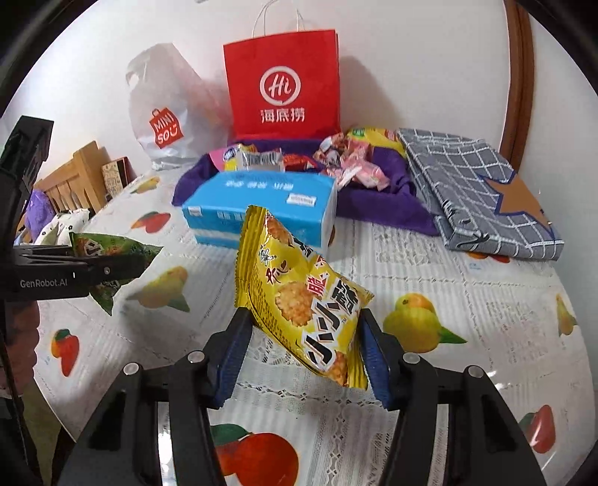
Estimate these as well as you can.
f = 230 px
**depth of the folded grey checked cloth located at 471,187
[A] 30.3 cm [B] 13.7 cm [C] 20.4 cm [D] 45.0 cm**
A

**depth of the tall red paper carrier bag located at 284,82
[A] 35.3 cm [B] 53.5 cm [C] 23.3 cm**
A

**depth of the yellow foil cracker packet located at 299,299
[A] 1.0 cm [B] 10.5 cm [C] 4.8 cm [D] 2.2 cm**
B

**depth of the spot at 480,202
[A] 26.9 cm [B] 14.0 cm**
A

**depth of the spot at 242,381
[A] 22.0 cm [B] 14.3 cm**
B

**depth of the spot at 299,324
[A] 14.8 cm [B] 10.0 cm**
B

